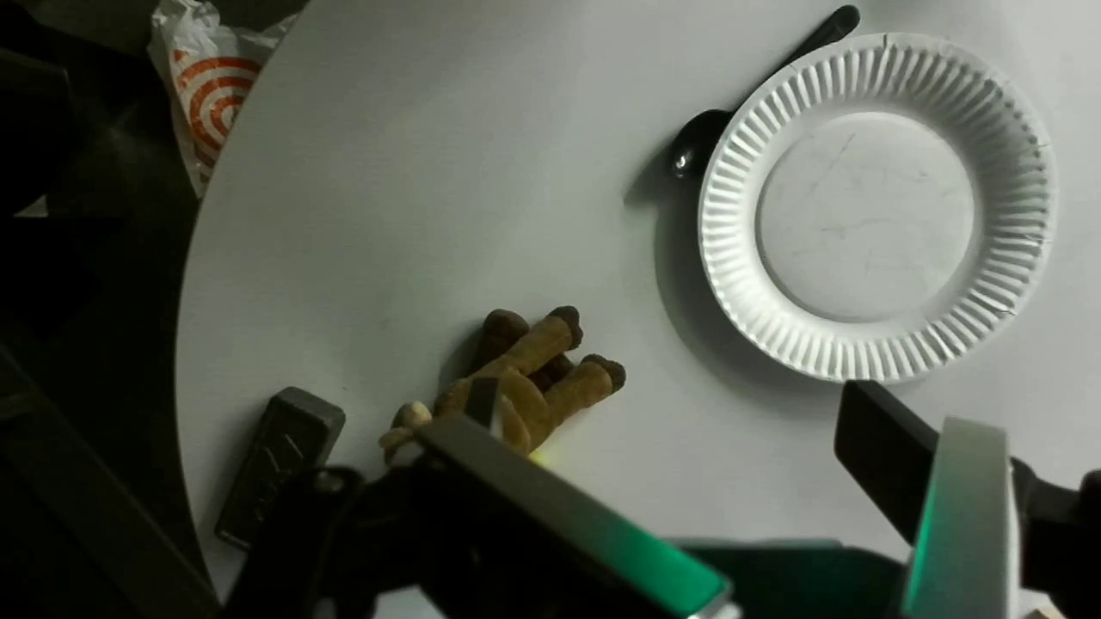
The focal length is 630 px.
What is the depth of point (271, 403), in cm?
45.8
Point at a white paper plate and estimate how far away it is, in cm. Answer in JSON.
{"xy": [877, 196], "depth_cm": 42.3}
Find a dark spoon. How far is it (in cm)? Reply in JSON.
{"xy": [698, 138], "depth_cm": 41.9}
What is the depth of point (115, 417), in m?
1.652
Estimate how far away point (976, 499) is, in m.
0.098
